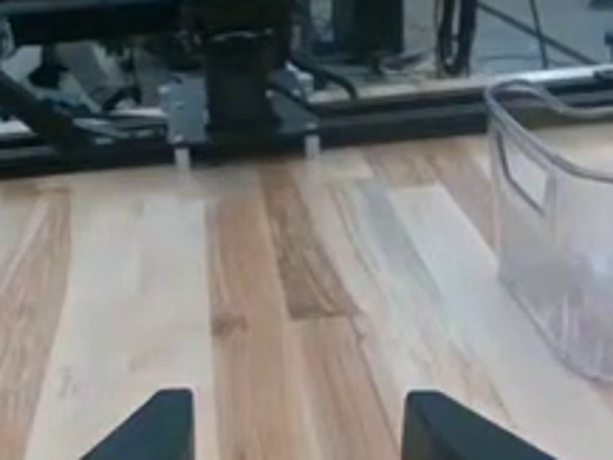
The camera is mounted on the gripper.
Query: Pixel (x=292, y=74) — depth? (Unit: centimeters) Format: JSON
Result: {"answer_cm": 78.7}
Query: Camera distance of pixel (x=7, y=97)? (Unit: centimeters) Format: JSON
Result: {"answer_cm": 72.2}
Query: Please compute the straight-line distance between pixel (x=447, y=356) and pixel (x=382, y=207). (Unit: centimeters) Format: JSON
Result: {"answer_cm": 19.9}
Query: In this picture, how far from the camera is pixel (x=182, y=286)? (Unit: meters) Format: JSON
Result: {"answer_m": 0.547}
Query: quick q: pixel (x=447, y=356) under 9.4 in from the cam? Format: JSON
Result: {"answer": false}
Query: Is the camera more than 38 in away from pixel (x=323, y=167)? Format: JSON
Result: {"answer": false}
